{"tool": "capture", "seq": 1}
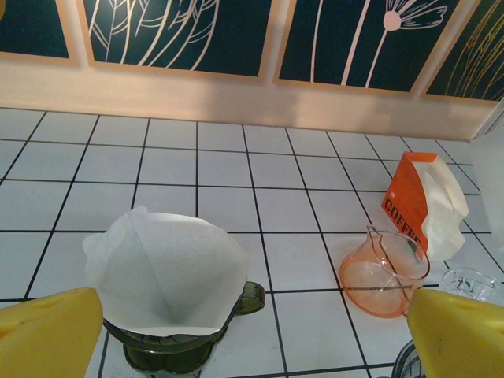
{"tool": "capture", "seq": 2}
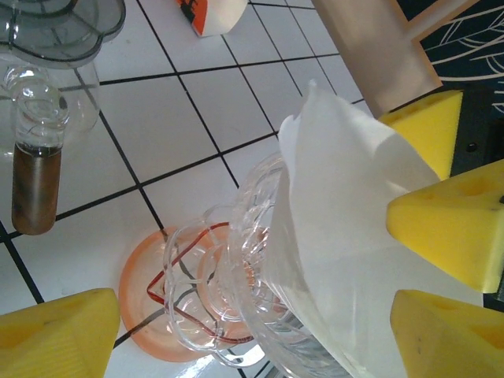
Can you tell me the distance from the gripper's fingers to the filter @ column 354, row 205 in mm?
Approx. 55 mm.
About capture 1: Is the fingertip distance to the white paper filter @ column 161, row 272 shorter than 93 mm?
No.
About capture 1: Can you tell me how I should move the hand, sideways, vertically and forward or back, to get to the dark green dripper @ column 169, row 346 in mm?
51 mm left, 98 mm down and 58 mm forward.
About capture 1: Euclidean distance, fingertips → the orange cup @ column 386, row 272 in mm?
Approx. 437 mm.
